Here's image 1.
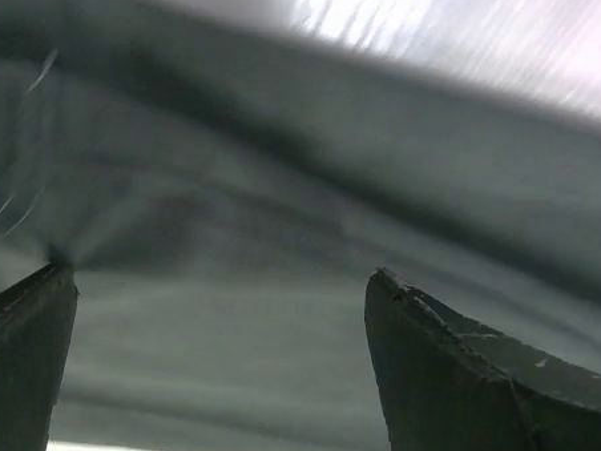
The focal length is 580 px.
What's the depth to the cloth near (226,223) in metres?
0.180 meters
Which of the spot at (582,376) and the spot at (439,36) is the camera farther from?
the spot at (439,36)
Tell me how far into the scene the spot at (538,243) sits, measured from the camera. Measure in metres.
0.218 meters
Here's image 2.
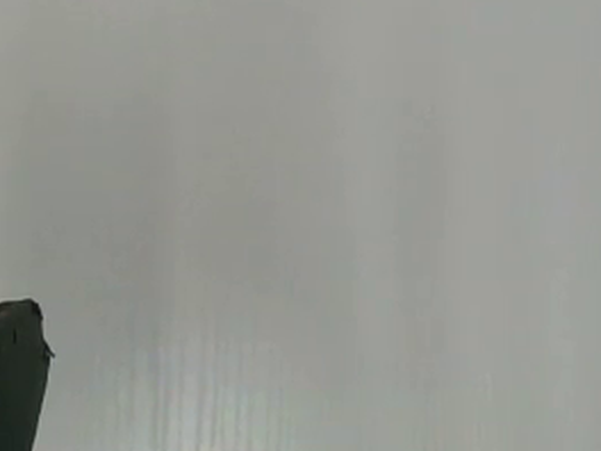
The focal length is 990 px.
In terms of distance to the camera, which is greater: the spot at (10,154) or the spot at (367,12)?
the spot at (367,12)
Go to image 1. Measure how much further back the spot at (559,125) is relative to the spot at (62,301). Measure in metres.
0.054 meters
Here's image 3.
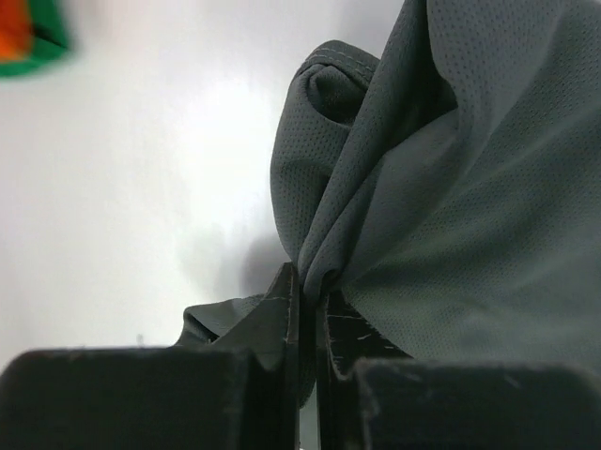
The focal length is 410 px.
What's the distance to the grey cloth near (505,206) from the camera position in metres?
0.141 meters
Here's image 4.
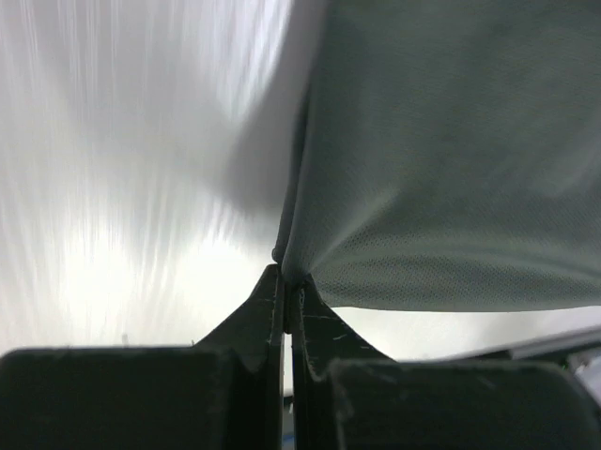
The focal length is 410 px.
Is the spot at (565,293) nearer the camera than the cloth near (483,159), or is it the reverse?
the cloth near (483,159)
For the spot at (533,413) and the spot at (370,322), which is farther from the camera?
the spot at (370,322)
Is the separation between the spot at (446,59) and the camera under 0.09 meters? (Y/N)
N
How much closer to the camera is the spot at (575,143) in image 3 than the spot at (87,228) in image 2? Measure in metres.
0.188 meters
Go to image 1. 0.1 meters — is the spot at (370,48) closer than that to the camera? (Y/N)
N
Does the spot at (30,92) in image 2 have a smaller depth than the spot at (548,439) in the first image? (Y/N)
N
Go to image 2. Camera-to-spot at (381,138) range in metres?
0.380 meters
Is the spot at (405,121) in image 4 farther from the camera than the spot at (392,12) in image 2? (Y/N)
N
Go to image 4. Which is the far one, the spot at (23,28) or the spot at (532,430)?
the spot at (23,28)
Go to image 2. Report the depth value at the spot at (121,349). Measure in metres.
0.321 meters
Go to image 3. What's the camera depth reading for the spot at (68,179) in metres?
0.226 meters
